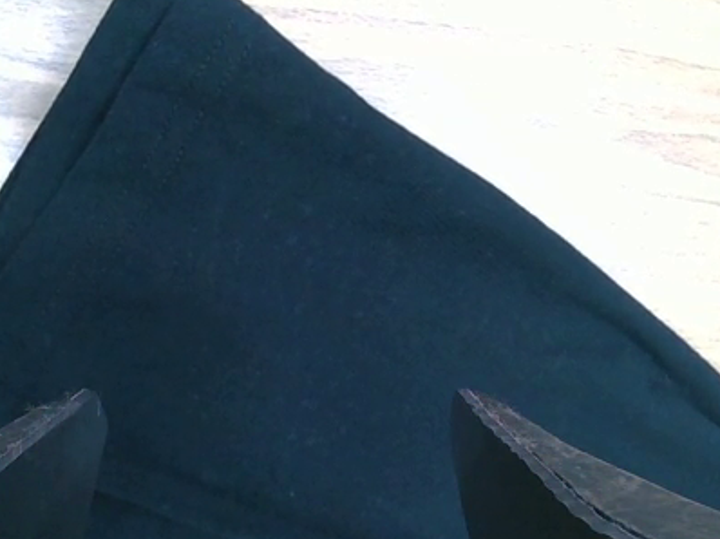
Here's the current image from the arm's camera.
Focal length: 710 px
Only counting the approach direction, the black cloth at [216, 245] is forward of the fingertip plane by 7.0 centimeters.
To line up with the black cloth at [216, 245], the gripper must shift left.
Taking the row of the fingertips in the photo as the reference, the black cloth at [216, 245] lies above it.
